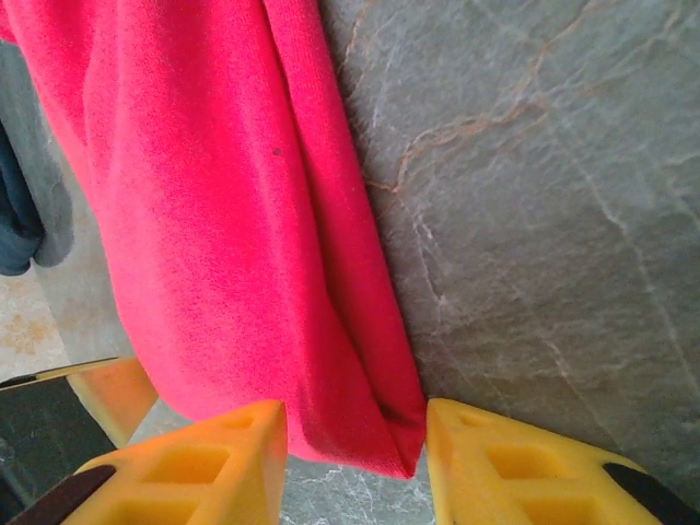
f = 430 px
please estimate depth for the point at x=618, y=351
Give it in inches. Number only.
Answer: 2.4
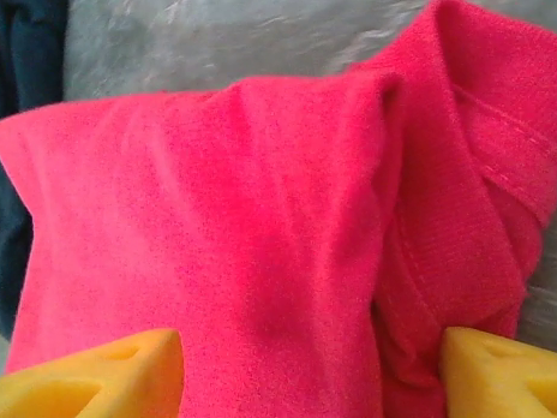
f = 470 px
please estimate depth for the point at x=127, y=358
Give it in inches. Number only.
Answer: 3.2
